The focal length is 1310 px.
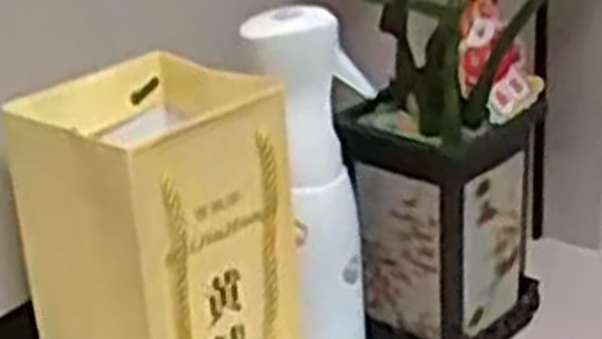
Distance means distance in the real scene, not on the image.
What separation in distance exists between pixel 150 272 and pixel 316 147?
190 millimetres

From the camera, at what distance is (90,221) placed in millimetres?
681

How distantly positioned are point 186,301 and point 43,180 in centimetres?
10.0

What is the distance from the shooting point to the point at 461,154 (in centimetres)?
86.1

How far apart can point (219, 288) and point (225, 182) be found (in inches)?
2.38

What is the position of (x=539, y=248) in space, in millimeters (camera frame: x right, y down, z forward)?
(191, 63, 1040)

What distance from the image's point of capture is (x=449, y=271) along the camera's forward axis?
2.951ft

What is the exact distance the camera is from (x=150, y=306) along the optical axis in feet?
2.188

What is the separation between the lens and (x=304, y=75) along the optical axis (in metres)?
0.785

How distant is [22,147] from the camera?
68.7 cm

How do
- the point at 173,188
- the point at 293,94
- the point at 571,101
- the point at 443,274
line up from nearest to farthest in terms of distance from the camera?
the point at 173,188, the point at 293,94, the point at 443,274, the point at 571,101

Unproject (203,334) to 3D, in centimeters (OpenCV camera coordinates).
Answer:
(-5.0, 8.6, 69.0)

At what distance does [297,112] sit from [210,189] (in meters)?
0.146

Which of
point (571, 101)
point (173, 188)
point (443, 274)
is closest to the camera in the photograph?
point (173, 188)

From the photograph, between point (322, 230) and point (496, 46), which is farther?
point (496, 46)

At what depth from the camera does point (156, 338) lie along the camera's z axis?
2.206 feet

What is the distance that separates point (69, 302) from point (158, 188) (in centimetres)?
10.5

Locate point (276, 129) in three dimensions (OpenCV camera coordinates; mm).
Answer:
(-13, -20, 680)

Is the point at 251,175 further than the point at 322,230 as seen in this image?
No

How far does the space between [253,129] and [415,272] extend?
0.274 m

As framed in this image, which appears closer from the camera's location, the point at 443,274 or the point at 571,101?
the point at 443,274

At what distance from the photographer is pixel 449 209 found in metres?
0.878

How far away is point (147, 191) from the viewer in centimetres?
64.0
